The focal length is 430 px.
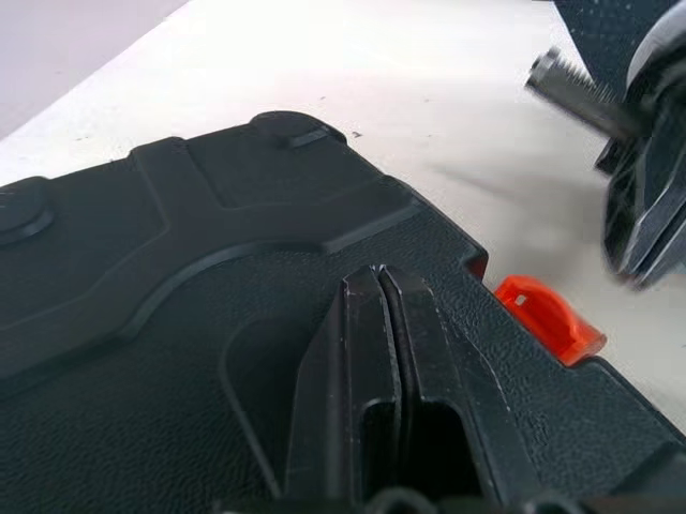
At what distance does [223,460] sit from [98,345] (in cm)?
4.1

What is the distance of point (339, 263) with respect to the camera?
11.1cm

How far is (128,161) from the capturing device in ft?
0.460

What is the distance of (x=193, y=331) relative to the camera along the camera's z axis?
9.6 cm

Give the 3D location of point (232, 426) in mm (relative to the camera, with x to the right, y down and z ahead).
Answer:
(-21, 32, 80)

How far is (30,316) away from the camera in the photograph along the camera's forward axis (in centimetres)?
9.9

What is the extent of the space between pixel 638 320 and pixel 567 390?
0.393ft

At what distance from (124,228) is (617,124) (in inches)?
6.84

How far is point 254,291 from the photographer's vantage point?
4.11 inches

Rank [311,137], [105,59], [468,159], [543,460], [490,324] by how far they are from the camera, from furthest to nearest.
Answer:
1. [105,59]
2. [468,159]
3. [311,137]
4. [490,324]
5. [543,460]

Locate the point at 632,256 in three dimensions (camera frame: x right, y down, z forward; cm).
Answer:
(8.3, 0.0, 11.9)

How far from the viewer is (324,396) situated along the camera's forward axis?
2.44 inches

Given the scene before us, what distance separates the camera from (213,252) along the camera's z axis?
111 mm

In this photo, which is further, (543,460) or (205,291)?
(205,291)

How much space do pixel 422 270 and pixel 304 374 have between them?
52 millimetres

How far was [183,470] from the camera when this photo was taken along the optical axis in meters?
0.076

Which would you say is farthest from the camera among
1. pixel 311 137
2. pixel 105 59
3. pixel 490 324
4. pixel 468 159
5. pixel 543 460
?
pixel 105 59

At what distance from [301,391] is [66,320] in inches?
2.60

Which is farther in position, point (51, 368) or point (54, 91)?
point (54, 91)

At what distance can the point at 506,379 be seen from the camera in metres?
0.087

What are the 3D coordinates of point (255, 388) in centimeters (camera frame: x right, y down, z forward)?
(-1.7, 2.7, 8.5)

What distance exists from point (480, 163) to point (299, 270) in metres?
0.172

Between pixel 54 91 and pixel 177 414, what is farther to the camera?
pixel 54 91
